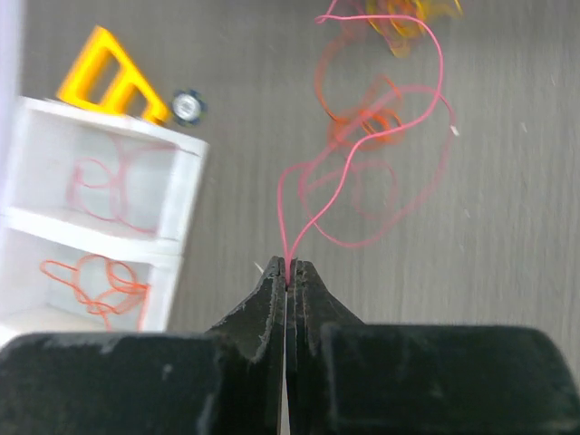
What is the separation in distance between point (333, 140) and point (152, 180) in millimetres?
206

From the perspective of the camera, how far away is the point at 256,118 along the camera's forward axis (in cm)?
42.1

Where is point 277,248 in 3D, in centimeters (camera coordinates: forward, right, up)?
(41.7, -1.2, -3.3)

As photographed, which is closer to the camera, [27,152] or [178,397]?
[178,397]

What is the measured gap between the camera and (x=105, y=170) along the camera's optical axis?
45.5 cm

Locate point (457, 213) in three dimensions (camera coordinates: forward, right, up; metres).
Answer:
(0.377, 0.163, 0.004)

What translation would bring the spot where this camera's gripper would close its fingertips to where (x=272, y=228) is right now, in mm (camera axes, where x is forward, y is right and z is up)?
(269, -19, 7)

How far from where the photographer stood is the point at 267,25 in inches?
16.43

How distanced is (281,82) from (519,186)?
25.9 centimetres

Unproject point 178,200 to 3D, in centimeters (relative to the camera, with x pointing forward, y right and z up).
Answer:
(39.7, -11.2, 1.7)

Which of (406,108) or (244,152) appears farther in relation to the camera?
(244,152)

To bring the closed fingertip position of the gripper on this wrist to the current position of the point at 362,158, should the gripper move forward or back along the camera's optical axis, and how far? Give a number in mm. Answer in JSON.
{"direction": "forward", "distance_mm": 247}

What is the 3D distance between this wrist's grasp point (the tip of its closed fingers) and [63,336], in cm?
11.7

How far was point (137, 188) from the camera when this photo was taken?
0.447 metres

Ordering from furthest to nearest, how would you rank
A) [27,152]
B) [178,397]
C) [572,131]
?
[27,152] > [572,131] > [178,397]

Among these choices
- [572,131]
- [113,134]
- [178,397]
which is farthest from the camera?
[113,134]

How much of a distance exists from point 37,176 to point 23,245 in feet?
0.247

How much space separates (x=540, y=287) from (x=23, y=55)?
63.9 cm

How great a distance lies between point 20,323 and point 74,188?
157 mm

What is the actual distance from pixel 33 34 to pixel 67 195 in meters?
0.206

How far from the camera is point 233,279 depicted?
0.428m

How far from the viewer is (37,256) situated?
442 mm

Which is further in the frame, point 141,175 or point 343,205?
point 141,175

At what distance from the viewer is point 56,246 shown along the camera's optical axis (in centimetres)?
46.3

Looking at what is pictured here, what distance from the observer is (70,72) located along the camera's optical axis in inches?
18.58

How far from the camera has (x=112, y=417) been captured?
0.030 metres

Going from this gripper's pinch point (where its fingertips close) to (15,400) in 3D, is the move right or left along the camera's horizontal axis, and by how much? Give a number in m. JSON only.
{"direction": "left", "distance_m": 0.022}
